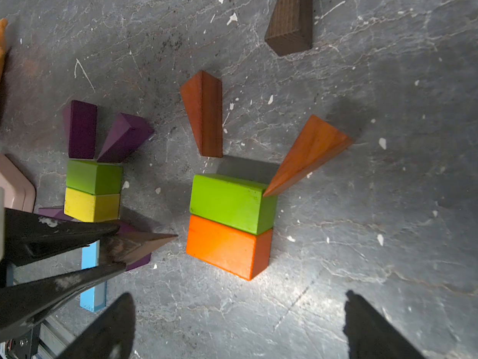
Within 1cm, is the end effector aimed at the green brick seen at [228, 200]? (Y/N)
N
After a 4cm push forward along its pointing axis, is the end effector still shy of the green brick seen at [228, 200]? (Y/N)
Y
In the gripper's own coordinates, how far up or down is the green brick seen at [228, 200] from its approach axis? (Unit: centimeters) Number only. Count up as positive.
-2.1
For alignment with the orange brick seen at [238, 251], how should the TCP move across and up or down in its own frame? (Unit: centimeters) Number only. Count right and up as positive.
[-0.5, -4.7]
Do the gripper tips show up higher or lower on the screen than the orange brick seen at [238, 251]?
lower
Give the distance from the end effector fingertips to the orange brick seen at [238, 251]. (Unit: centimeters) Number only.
8.6
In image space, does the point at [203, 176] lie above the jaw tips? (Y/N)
Y
